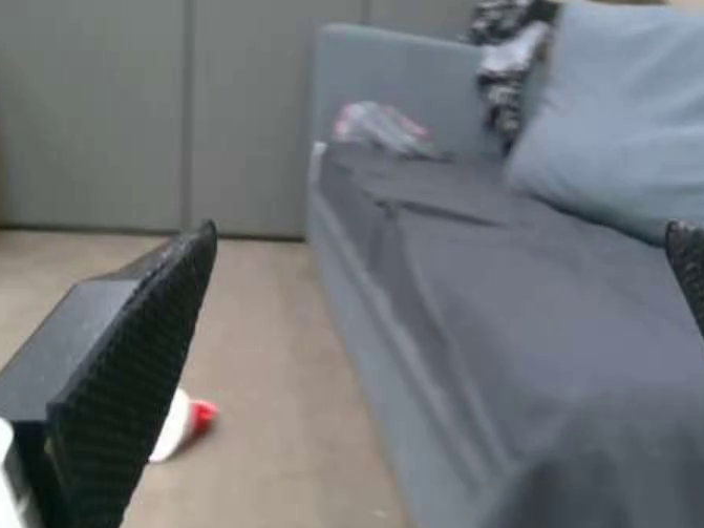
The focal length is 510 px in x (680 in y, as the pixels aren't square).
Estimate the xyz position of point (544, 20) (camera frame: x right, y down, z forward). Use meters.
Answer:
(0.612, -0.583, 1.548)

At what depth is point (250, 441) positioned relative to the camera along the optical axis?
840mm

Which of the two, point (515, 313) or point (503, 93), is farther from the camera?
point (503, 93)

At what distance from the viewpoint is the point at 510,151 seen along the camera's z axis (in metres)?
1.59

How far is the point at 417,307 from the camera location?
666 millimetres

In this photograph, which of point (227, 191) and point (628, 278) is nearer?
point (628, 278)

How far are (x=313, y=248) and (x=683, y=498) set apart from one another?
4.277 feet

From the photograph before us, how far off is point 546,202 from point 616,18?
0.34 metres

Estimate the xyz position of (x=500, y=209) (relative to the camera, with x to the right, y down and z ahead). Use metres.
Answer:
(0.269, -0.074, 0.901)

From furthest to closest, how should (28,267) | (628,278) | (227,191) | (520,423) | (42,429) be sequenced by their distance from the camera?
(227,191)
(28,267)
(628,278)
(520,423)
(42,429)

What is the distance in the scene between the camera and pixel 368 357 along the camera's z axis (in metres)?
0.96

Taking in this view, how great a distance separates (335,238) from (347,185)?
0.693 ft

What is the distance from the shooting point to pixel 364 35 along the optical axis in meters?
1.56

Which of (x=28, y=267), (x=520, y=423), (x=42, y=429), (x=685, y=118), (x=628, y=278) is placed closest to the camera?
(x=42, y=429)

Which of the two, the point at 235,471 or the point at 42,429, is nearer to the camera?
the point at 42,429

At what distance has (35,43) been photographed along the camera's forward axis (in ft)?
4.96

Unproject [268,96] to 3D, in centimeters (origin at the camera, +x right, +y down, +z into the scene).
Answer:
(-27.4, -41.6, 168.9)

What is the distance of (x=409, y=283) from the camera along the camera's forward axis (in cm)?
69.0

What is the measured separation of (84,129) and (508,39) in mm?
1347

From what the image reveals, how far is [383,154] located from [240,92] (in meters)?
0.64

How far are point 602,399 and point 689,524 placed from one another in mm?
99

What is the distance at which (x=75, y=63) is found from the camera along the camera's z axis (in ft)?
5.07

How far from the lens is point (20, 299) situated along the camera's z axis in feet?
4.03
